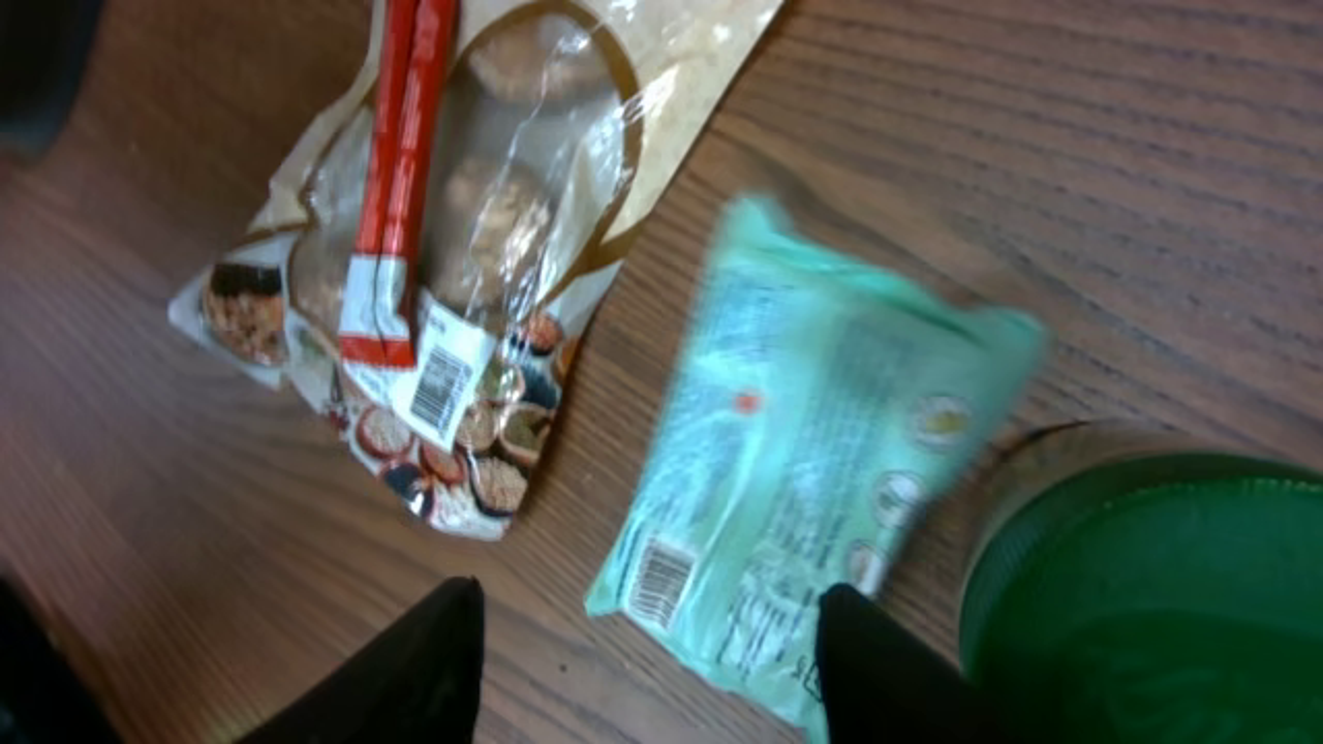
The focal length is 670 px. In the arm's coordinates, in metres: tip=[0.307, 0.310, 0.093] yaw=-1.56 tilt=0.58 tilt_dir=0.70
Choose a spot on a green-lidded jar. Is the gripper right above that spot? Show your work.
Green-lidded jar: at (1142, 606)
Spot straight below the gripper: (778, 513)
Gap right in the picture: about 0.060 m
Gap up in the picture: about 0.006 m (measured in the arm's xy plane; from this camera angle, the point appears below the landing spot)
Picture right, in the arm's axes = (cos(yaw), sin(yaw)) = (cos(-1.56), sin(-1.56)) = (0.011, -1.000)
Picture up, in the arm's axes = (-sin(yaw), cos(yaw)) = (1.000, 0.011)
Move = gap right * picture right + gap up * picture up = 0.060 * (0.011, -1.000) + 0.006 * (1.000, 0.011) = (0.007, -0.060) m
New position = tip + move = (0.307, 0.310) + (0.007, -0.060) = (0.314, 0.250) m
Distance to move = sqrt(0.007^2 + (-0.060)^2) = 0.060 m
Lined up (within 0.02 m)? 0.060 >= 0.02, so no
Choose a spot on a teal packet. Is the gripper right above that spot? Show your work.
Teal packet: at (848, 385)
Spot straight below the gripper: (778, 513)
Gap right in the picture: about 0.017 m
Gap up in the picture: about 0.032 m
Picture right, in the arm's axes = (cos(yaw), sin(yaw)) = (cos(-1.56), sin(-1.56)) = (0.011, -1.000)
Picture up, in the arm's axes = (-sin(yaw), cos(yaw)) = (1.000, 0.011)
Move = gap right * picture right + gap up * picture up = 0.017 * (0.011, -1.000) + 0.032 * (1.000, 0.011) = (0.032, -0.017) m
New position = tip + move = (0.307, 0.310) + (0.032, -0.017) = (0.339, 0.293) m
Distance to move = sqrt(0.032^2 + (-0.017)^2) = 0.036 m
Lined up (within 0.02 m)? 0.036 >= 0.02, so no
